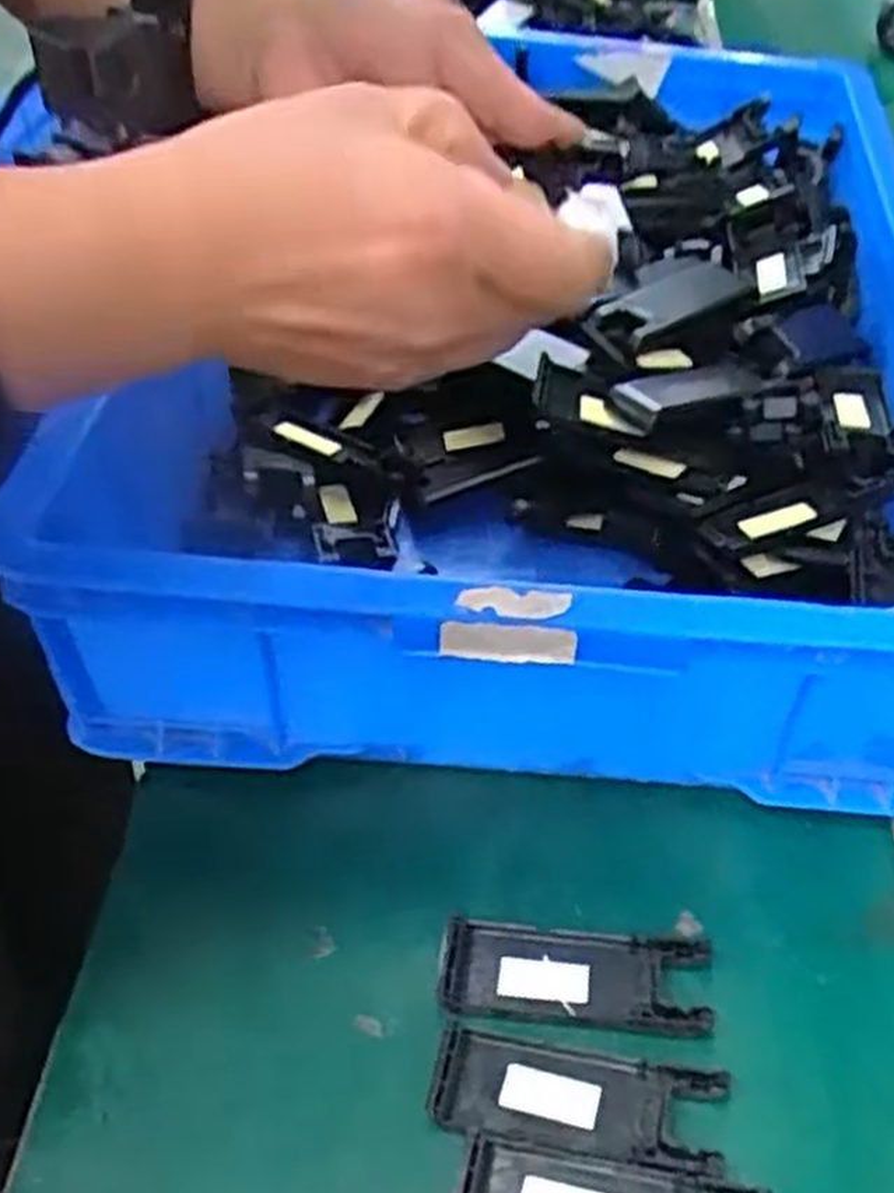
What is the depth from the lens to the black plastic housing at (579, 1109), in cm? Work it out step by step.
Edge pixels: (429, 1101), (720, 1155)
Physical size across the line of sight: about 10.5 cm
Apparent size = sqrt((720 - 429)^2 + (1155 - 1101)^2) = 296 px
Focal length: about 1100 px
Depth = focal length * physical size / apparent size = 1100 * 10.5 / 296 = 39.0 cm
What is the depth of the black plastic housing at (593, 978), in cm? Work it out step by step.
Edge pixels: (438, 989), (713, 1013)
Physical size across the line of sight: about 10.7 cm
Apparent size = sqrt((713 - 438)^2 + (1013 - 989)^2) = 276 px
Depth = focal length * physical size / apparent size = 1100 * 10.7 / 276 = 42.6 cm
